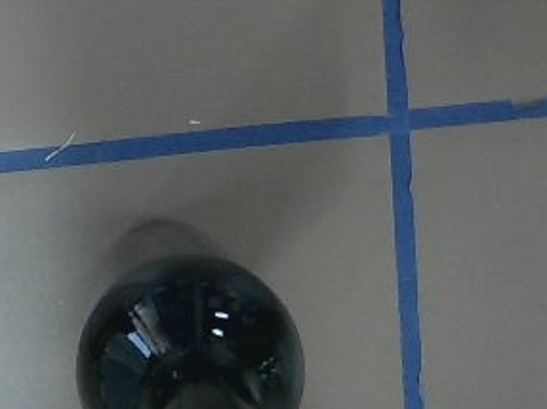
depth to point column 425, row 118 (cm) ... 43.3
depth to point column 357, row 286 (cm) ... 43.4
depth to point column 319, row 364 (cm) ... 43.4
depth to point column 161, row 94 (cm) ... 41.1
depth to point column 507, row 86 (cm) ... 43.8
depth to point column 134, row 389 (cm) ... 25.1
